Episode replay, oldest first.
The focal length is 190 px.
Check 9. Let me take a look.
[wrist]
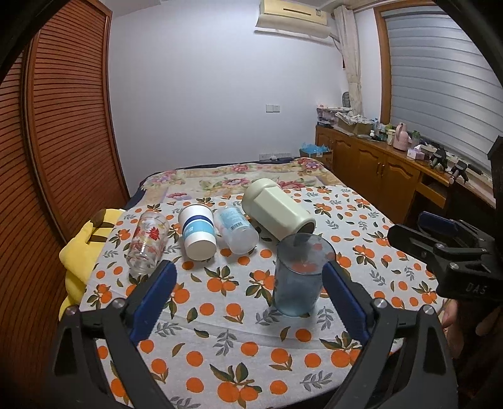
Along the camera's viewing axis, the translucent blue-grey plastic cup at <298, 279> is 182 mm out.
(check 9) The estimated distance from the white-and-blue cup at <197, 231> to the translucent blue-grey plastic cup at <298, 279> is 183 mm.
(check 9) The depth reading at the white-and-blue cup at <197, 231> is 302 mm.
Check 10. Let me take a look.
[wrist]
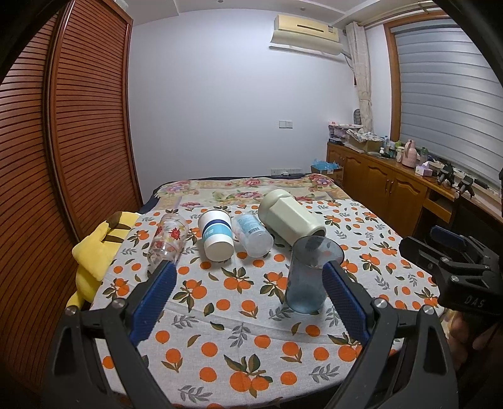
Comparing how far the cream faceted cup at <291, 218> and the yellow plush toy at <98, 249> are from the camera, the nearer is the cream faceted cup.
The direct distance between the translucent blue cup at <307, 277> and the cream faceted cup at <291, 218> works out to 159 mm.
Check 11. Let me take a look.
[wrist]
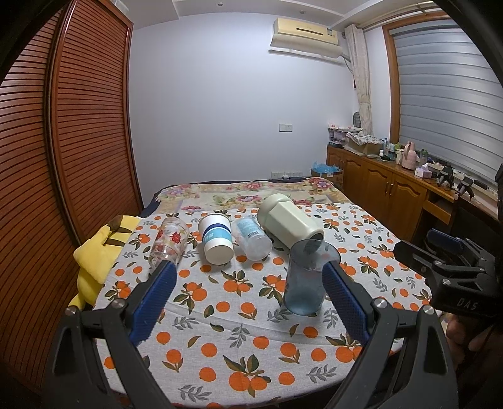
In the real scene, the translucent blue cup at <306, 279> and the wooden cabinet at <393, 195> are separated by 1590 mm, point to point.
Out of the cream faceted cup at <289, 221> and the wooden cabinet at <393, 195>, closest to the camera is the cream faceted cup.
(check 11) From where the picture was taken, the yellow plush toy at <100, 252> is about 449 mm away.
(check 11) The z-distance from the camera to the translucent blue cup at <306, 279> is 211 mm.
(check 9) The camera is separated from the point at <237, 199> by 502 mm.
